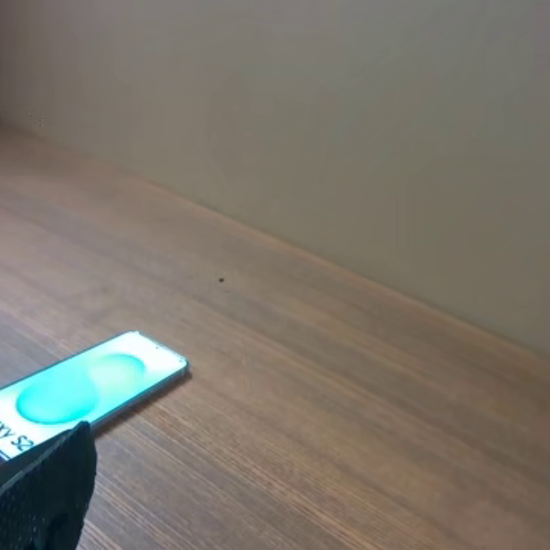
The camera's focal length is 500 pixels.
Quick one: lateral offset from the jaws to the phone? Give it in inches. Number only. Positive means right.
-6.9
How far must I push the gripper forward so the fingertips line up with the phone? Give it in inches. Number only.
8.5
